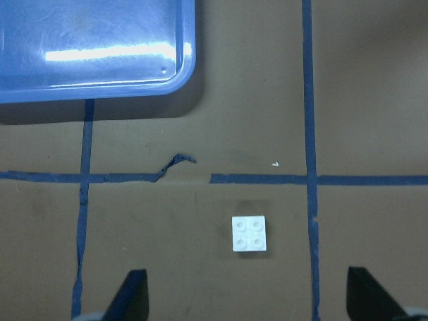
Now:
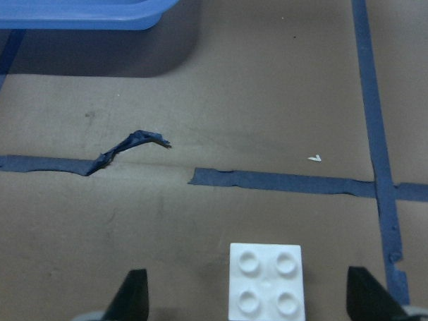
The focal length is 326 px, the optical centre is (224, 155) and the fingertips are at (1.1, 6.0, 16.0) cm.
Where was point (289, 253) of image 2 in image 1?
[259, 220]
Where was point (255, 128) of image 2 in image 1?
[242, 147]
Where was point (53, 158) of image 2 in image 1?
[134, 173]
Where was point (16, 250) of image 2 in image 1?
[127, 223]
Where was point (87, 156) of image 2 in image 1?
[152, 171]
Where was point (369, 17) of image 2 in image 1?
[314, 58]
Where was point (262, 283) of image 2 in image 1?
[247, 234]
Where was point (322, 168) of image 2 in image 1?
[279, 170]
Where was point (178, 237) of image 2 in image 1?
[206, 212]
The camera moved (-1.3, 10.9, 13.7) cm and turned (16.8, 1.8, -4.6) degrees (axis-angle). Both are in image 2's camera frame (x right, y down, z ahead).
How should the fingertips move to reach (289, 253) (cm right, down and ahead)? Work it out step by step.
Same point in image 1: (259, 220)
Lens distortion: small
Corrected for the turn = (259, 220) rotated by (-16.8, -1.8, 4.6) degrees = (242, 331)
Disparity in y = 331 - 253 = 78 px
Pixels from centre = 331 - 155 = 176 px
Depth = (focal length * move down - pixels from centre * move ahead) / disparity = (326 * 10.9 - 176 * 13.7) / 78 = (3553.4 - 2411.2) / 78 = 1142.2 / 78 = 14.6 cm
Right of the camera = (x - centre x) * depth / focal length = (289 - 224) * 14.6 / 326 = 2.9 cm
Down from the camera = (y - centre y) * depth / focal length = (253 - 155) * 14.6 / 326 = 4.4 cm
Offset = (right, down, depth) - fingertips = (2.9, 4.4, 14.6) - (1.1, 6.0, 16.0) = (1.8, -1.6, -1.4) cm
Between the fingers? maybe
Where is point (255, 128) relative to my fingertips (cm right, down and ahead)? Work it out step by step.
Same point in image 1: (242, 147)
Lens distortion: small
Corrected for the turn = (242, 147) rotated by (-16.8, -1.8, 4.6) degrees = (229, 246)
Disparity in y = 246 - 128 = 118 px
Pixels from centre = 246 - 155 = 91 px
Depth = (focal length * move down - pixels from centre * move ahead) / disparity = (326 * 10.9 - 91 * 13.7) / 118 = (3553.4 - 1246.7) / 118 = 2306.7 / 118 = 19.5 cm
Right of the camera = (x - centre x) * depth / focal length = (255 - 224) * 19.5 / 326 = 1.9 cm
Down from the camera = (y - centre y) * depth / focal length = (128 - 155) * 19.5 / 326 = -1.6 cm
Offset = (right, down, depth) - fingertips = (1.9, -1.6, 19.5) - (1.1, 6.0, 16.0) = (0.8, -7.6, 3.5) cm
Between the fingers? no
